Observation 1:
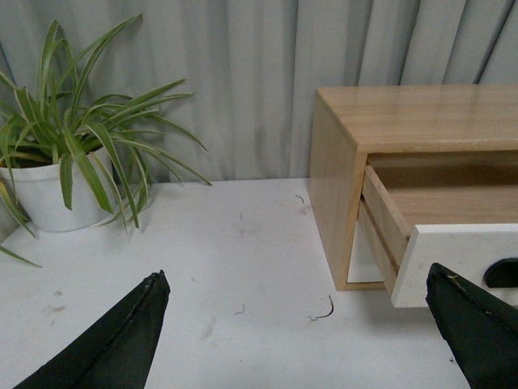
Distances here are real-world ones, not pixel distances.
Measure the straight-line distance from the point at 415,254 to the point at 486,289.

Approximately 7.2 cm

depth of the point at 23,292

Approximately 42.9 cm

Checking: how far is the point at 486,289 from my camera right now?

Approximately 24.5 cm

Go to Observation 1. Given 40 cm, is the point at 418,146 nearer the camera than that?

Yes

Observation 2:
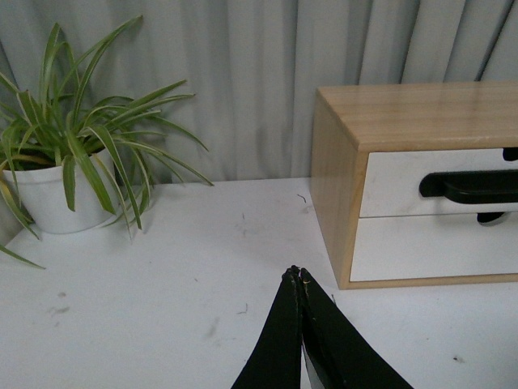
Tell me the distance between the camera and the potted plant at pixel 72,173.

Approximately 41.7 cm

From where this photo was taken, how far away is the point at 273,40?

Approximately 54.6 cm

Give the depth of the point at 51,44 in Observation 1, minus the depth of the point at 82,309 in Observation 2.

11.1 cm

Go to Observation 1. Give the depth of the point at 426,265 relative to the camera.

Approximately 23.5 cm

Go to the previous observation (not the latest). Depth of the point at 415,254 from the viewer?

Approximately 22.9 cm

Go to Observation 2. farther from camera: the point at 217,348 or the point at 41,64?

The point at 41,64

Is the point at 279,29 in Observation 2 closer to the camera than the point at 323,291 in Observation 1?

No

